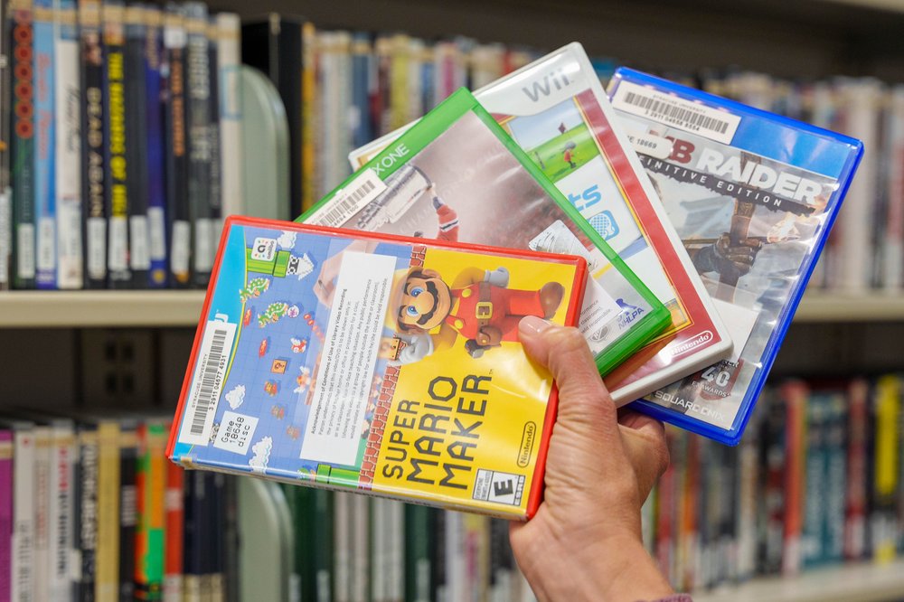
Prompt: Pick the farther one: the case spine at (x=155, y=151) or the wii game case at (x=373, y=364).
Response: The case spine.

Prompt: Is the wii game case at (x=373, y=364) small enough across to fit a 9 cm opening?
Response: No.

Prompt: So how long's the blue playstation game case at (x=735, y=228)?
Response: ~19.0 cm.

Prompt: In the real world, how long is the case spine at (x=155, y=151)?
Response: ~17.6 cm.

